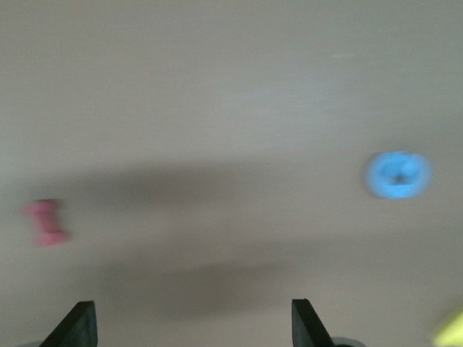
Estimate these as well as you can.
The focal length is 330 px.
The blue letter at pixel [399, 175] is roughly 3 cm across.
The physical length of the blue letter at pixel [399, 175] comes to roughly 4 cm.
The camera depth at the blue letter at pixel [399, 175] is 22 cm.
The z-distance from the camera to the red letter at pixel [45, 222] is 23 cm.
